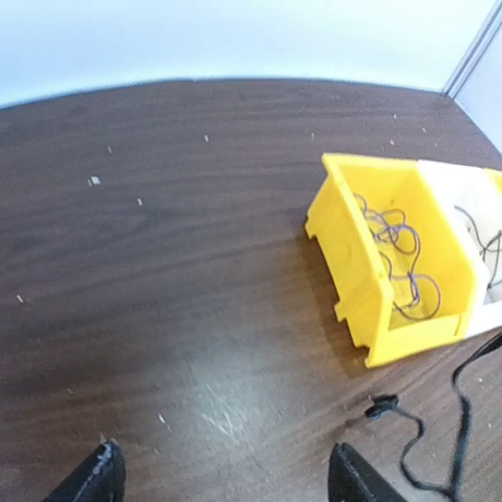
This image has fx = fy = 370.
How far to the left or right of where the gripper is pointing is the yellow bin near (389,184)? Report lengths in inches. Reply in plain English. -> To be in line with the yellow bin near (389,184), the fingertips should slide 6.6 in right.
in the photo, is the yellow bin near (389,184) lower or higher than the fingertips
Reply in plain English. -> In the photo, the yellow bin near (389,184) appears higher than the fingertips.
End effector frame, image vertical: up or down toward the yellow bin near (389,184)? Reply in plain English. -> To be aimed dead at the yellow bin near (389,184), I should move in my camera view up.
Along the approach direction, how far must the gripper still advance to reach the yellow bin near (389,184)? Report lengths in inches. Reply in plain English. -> Depth-wise, along the approach, the yellow bin near (389,184) lies in front of the fingers by 11.5 in.
